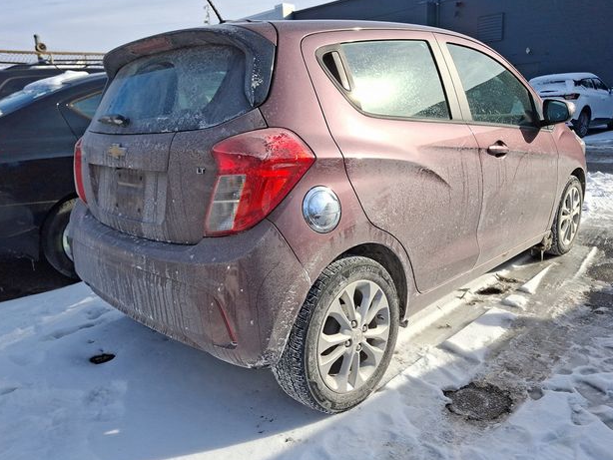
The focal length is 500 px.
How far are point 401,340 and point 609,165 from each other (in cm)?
798

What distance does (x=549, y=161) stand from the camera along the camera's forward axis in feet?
12.3

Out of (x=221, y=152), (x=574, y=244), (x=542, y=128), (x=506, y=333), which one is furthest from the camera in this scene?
(x=574, y=244)

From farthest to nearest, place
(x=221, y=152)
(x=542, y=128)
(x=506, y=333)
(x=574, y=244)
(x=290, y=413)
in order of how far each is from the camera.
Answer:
1. (x=574, y=244)
2. (x=542, y=128)
3. (x=506, y=333)
4. (x=290, y=413)
5. (x=221, y=152)

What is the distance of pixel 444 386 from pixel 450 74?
5.86 feet

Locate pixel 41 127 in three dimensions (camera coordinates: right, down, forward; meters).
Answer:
(-2.13, -0.83, 4.05)

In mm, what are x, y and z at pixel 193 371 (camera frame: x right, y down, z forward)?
(-618, 773, 2747)

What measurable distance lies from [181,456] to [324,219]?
3.85 feet

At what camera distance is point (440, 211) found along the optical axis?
8.85 ft

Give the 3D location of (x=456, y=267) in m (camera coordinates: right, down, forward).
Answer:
(0.88, 0.22, 2.94)

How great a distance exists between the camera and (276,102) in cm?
211

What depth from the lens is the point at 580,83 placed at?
13437 millimetres

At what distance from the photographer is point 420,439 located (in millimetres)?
2178

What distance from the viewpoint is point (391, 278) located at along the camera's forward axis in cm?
254

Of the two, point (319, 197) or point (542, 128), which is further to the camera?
point (542, 128)

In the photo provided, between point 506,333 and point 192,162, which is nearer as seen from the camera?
point 192,162

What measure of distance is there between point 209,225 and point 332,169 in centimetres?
57

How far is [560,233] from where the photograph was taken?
4226mm

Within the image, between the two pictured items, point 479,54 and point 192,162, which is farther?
point 479,54

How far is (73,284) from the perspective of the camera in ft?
13.2

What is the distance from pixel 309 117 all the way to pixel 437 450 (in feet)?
4.96

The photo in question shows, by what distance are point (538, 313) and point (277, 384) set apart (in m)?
1.82

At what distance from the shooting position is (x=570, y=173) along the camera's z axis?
4.16 meters
